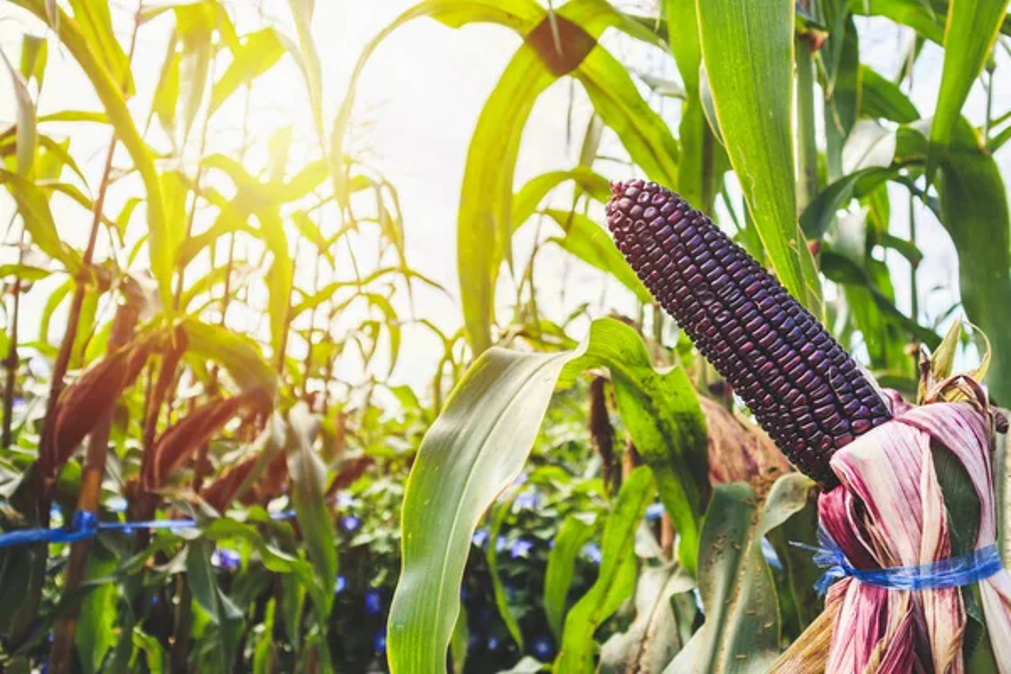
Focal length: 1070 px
deeper of the green corn leaf located at (501, 455) and the spot at pixel (690, 137) ... The spot at pixel (690, 137)
the blue plastic tie located at (905, 573) depth value ... 50.1 centimetres
the spot at pixel (973, 167) observed depth ... 82.4 centimetres
direct distance the green corn leaf located at (501, 455)–the blue plastic tie located at (905, 573) ... 22.0 centimetres
